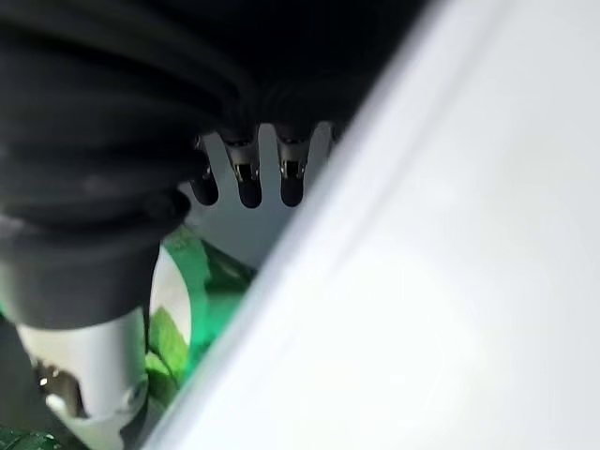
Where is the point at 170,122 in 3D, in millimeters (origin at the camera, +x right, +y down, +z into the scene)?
(-28, -29, 73)

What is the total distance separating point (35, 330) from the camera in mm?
89

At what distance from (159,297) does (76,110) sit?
60mm

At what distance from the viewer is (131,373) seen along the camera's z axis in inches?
4.46

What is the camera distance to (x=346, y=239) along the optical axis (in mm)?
85

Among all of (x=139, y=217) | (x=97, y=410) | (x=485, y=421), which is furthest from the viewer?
(x=97, y=410)

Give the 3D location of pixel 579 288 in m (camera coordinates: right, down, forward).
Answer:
(0.051, 0.008, 0.051)

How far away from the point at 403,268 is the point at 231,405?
0.07 m

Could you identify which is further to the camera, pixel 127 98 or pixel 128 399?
pixel 128 399

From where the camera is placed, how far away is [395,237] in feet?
0.27

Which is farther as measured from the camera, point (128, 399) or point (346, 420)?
point (128, 399)

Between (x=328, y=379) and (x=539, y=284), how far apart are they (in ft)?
0.15

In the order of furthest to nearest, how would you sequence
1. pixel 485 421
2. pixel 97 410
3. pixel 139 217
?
pixel 97 410 > pixel 139 217 > pixel 485 421

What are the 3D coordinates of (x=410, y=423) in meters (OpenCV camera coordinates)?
(0.025, 0.037, 0.061)

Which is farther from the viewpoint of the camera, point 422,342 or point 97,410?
point 97,410

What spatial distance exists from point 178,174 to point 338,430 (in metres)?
0.07

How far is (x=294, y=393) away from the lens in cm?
8.5

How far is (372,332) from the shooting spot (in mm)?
65

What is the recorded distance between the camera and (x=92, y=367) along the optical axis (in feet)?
0.34

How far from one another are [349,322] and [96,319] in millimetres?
76

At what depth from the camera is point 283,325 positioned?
0.09m

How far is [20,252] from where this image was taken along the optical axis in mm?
72

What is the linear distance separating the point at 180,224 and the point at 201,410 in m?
0.05
